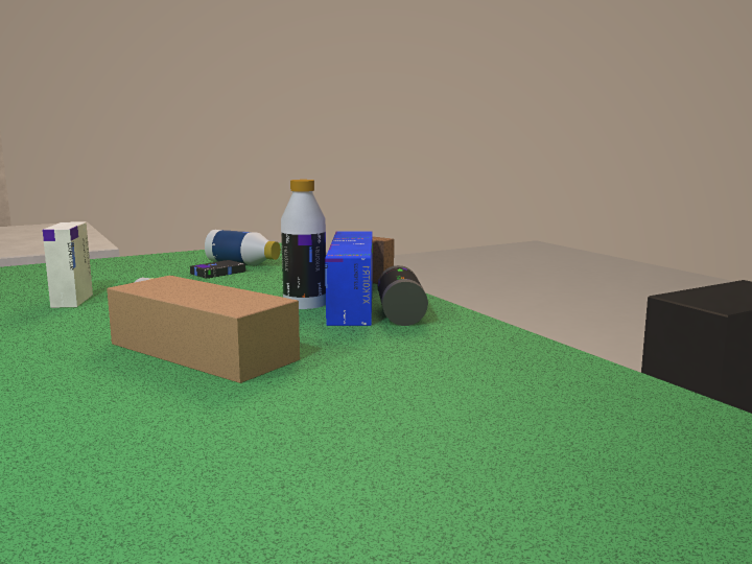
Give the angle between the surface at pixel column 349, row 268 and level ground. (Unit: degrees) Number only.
90

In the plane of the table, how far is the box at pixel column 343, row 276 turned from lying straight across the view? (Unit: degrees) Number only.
90

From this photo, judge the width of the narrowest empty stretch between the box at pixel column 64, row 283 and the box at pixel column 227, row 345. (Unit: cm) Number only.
17.4

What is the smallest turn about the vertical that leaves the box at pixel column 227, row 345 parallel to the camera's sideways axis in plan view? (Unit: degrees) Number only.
36

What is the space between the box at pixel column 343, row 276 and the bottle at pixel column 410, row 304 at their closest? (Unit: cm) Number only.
0.7

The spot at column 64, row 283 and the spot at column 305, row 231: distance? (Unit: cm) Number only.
31.6

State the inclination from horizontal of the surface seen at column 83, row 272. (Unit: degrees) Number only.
90

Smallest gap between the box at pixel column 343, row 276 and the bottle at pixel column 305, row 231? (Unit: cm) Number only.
0.7

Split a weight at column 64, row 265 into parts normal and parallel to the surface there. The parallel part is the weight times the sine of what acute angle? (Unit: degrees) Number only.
90

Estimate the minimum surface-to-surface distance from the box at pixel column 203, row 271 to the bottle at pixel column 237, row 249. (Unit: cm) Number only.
1.2

